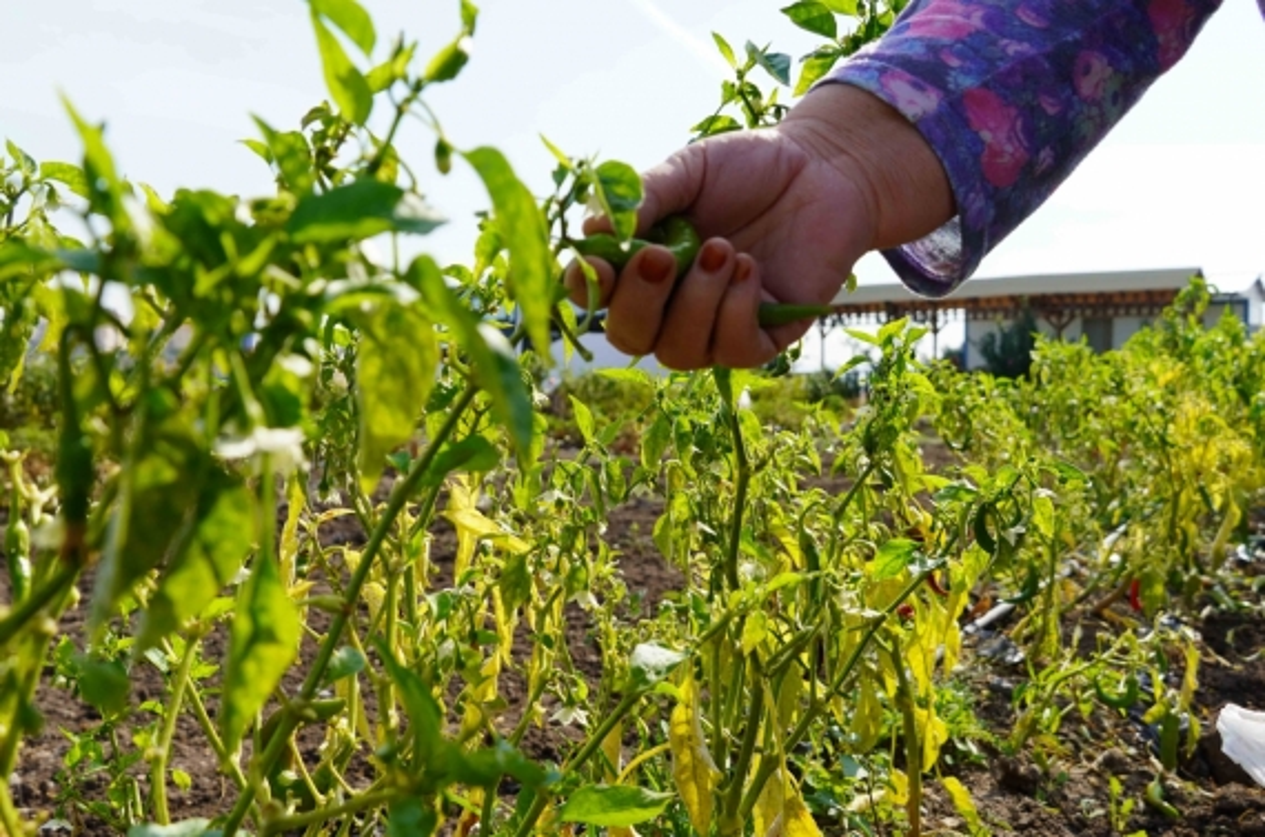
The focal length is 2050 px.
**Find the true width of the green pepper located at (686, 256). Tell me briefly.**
Looks like 24 millimeters.

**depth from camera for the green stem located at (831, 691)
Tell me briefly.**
Looks like 1225 millimeters.

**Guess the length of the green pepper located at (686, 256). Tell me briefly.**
Best guess, 131 millimeters.

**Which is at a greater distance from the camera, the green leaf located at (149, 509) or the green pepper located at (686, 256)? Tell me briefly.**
the green pepper

